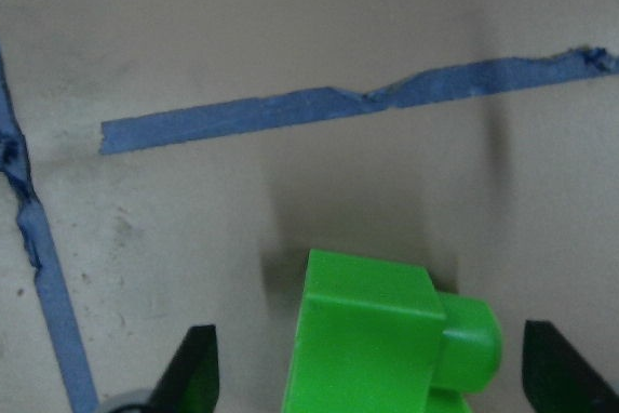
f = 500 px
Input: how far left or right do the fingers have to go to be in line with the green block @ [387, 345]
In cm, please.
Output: right 0.3 cm
